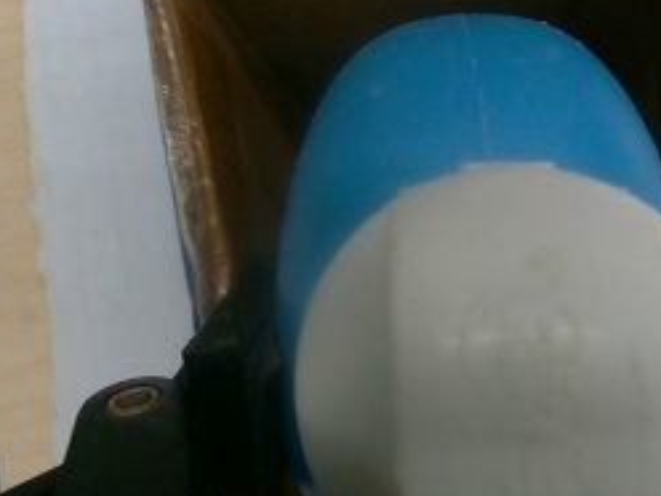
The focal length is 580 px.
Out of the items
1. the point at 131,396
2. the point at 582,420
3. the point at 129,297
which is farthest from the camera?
the point at 129,297

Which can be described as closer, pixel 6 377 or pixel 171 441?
pixel 171 441

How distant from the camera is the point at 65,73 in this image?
0.277 m

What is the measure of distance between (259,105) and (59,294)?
177 mm

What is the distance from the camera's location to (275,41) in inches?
5.81

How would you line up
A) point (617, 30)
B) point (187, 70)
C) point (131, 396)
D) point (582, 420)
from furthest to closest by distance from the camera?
point (617, 30)
point (187, 70)
point (131, 396)
point (582, 420)

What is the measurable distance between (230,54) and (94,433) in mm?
85

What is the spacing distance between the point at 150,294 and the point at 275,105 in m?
0.139

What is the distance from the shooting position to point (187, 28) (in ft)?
0.334

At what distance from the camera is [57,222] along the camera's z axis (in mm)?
277

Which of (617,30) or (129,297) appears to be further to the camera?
(129,297)

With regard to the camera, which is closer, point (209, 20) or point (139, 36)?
point (209, 20)

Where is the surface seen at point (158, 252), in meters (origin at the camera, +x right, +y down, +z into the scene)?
(-0.075, 0.002, 0.269)

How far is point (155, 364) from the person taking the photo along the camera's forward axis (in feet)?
0.883

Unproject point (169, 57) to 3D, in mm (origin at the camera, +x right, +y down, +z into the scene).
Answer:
(-25, -30, 96)

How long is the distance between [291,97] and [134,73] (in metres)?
0.121

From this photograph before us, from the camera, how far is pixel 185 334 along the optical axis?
10.48 inches

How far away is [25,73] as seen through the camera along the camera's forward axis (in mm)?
284

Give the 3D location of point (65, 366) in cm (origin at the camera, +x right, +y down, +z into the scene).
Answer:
(-11.9, 5.4, 27.9)

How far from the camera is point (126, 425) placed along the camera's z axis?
6.8cm

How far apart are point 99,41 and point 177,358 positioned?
0.147 m

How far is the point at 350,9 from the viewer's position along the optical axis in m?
0.137

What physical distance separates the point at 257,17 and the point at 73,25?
180mm
